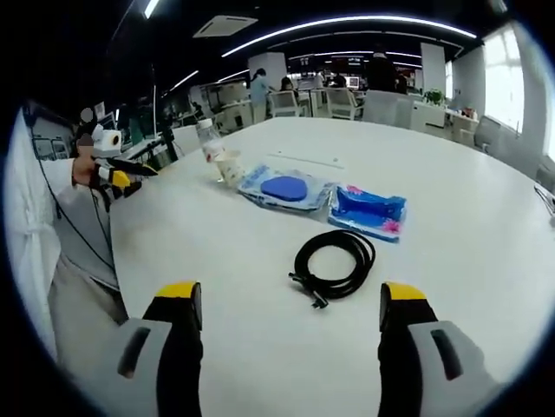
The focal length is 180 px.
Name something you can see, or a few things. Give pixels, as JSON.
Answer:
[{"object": "cable", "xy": [334, 261]}]

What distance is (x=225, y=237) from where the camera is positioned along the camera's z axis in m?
0.309

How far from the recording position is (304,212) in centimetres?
33.8

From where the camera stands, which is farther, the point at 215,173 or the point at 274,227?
the point at 215,173

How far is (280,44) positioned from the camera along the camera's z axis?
405.5 cm

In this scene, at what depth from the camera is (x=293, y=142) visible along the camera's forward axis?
0.685m

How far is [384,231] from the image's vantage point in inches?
10.34

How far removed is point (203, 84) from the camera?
4.320 meters

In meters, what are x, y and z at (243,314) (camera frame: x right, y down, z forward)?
(-0.055, 0.138, 0.192)

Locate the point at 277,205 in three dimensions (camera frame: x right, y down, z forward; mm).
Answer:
(-20, 5, 350)

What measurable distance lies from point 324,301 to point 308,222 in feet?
0.504

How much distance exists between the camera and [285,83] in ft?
8.911

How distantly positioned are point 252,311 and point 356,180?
1.143ft

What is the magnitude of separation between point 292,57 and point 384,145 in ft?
11.433

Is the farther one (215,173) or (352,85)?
(352,85)

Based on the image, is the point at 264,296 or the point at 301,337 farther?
the point at 264,296

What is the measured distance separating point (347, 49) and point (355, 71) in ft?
7.550

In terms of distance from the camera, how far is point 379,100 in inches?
48.81
